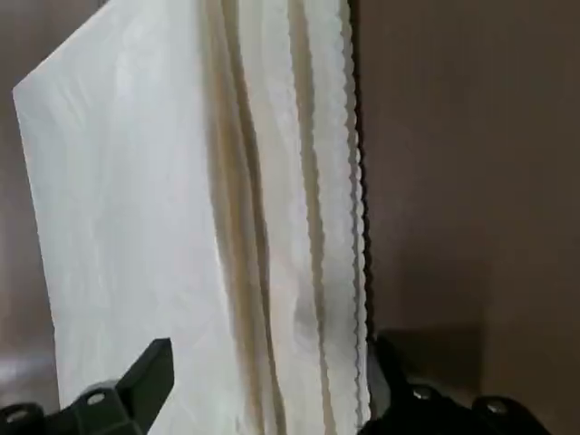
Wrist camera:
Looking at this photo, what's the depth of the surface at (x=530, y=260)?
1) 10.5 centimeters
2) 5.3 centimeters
1) 10.5 centimeters
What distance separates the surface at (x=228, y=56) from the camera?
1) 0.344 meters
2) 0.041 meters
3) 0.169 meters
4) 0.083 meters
3) 0.169 meters
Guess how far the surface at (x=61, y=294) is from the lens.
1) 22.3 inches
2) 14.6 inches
2) 14.6 inches
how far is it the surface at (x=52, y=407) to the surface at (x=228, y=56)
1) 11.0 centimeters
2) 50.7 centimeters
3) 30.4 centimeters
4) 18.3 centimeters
2) 50.7 centimeters
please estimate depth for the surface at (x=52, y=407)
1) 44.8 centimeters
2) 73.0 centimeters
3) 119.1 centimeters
1) 44.8 centimeters
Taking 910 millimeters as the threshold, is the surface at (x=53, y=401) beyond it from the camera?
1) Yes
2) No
2) No
